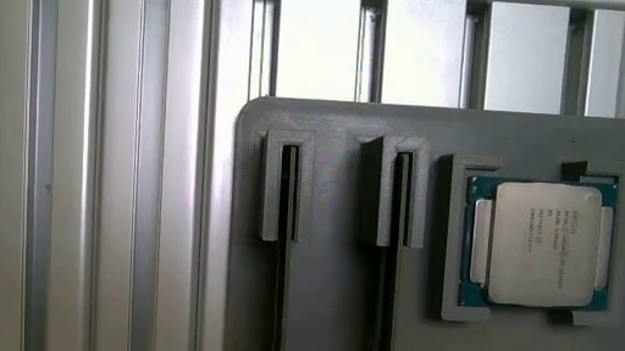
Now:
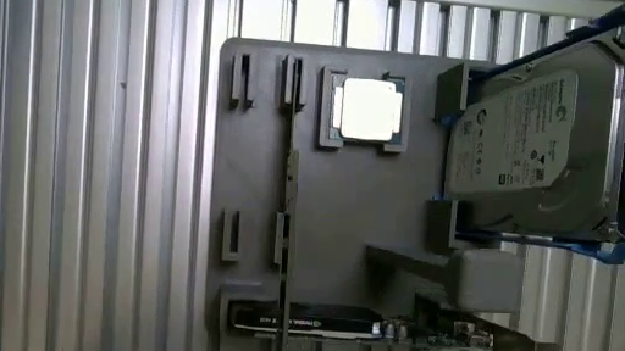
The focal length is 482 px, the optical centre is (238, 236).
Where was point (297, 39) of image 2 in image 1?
[388, 95]
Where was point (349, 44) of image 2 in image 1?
[492, 102]
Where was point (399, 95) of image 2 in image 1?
[608, 212]
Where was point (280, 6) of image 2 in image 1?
[355, 31]
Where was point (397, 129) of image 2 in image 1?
[602, 282]
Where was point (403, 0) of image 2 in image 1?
[598, 10]
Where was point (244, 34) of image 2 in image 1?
[283, 89]
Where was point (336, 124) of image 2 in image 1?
[476, 277]
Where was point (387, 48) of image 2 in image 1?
[563, 105]
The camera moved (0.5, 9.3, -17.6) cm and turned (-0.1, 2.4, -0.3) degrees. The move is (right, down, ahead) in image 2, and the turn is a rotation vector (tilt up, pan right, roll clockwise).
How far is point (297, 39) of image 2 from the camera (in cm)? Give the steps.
Same point in image 1: (388, 95)
Lens distortion: small
With the camera's turn undone = (388, 95) rotated by (0.1, -2.4, 0.3) degrees = (367, 97)
Shift in x = 367 - 297 = 70 px
Pixels from centre = 367 - 238 = 129 px
Depth = (focal length × move right - pixels from centre × move ahead) / shift = (482 × 0.5 - 129 × (-17.6)) / 70 = (241 - (-2270.4)) / 70 = 2511.4 / 70 = 35.9 cm
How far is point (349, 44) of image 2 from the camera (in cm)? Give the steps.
Same point in image 1: (492, 102)
Lens distortion: small
With the camera's turn undone = (492, 102) rotated by (0.1, -2.4, 0.3) degrees = (468, 105)
Shift in x = 468 - 349 = 119 px
Pixels from centre = 468 - 238 = 230 px
Depth = (focal length × move right - pixels from centre × move ahead) / shift = (482 × 0.5 - 230 × (-17.6)) / 119 = (241 - (-4048)) / 119 = 4289 / 119 = 36.0 cm
